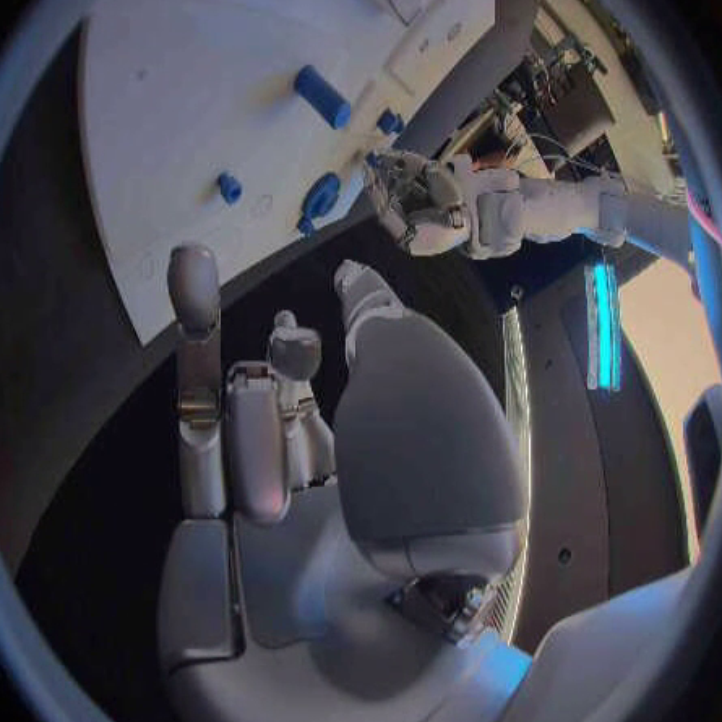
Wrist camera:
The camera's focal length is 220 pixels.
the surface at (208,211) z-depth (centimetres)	12
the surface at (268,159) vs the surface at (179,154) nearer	surface at (179,154)
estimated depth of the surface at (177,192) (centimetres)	8
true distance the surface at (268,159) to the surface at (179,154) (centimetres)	8
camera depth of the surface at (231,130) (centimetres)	8
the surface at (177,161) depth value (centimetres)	7
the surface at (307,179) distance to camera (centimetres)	20
